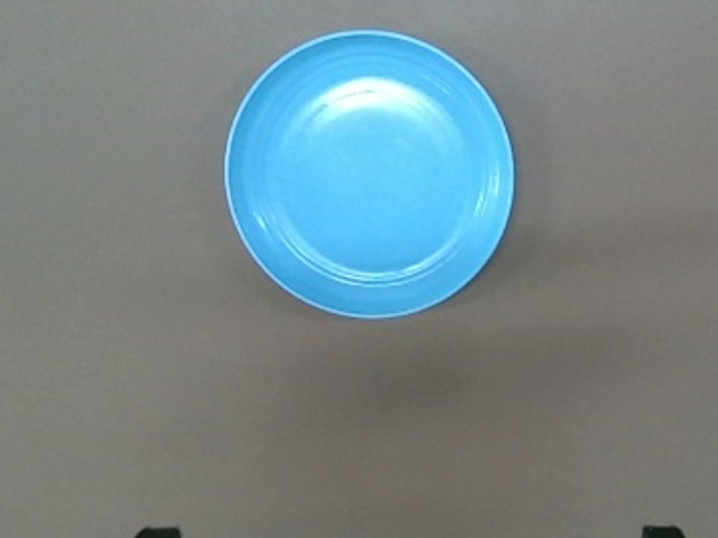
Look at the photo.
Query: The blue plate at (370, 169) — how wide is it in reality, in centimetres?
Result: 20
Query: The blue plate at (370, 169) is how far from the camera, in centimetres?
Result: 55
